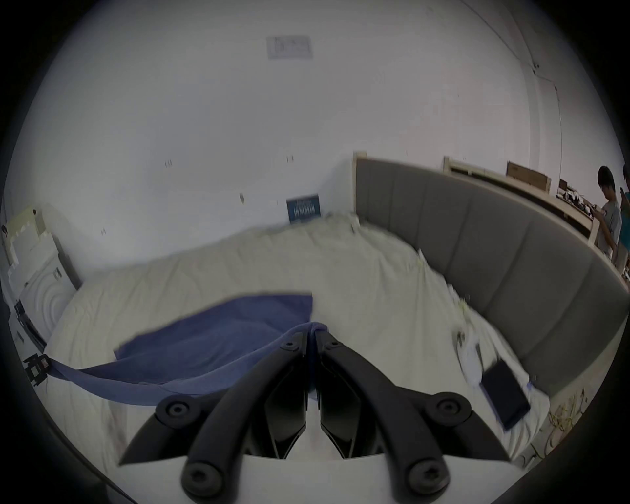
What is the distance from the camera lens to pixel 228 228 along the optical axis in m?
0.919

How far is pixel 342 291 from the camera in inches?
18.98

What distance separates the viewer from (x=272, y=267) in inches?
24.01

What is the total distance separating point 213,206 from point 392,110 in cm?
113.8

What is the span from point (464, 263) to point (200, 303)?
74.1 cm

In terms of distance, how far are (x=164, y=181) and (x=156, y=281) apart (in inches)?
19.37

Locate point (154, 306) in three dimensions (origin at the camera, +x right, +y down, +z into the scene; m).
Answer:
(-0.558, 0.188, 0.469)

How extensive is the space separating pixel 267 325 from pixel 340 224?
1.837 ft

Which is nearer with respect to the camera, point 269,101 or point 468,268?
point 468,268

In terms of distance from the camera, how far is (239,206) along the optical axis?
886mm

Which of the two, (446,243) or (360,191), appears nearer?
(446,243)

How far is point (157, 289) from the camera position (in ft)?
1.801

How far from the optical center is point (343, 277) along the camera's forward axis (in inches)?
20.75

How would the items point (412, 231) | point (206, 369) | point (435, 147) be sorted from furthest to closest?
point (435, 147) > point (412, 231) > point (206, 369)

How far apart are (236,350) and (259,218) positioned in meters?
0.726

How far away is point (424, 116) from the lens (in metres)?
0.884

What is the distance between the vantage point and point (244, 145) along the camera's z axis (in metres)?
0.749

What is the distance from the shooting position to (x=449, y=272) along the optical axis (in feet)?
1.382

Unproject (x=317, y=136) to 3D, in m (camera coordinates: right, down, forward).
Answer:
(0.013, -0.579, 0.822)

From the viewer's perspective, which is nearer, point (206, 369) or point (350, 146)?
point (206, 369)

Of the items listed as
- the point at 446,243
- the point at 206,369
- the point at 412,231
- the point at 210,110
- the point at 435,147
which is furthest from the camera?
the point at 435,147

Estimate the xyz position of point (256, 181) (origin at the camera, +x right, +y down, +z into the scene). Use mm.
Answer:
(-289, -352, 851)

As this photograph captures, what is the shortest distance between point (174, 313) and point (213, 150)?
2.370ft
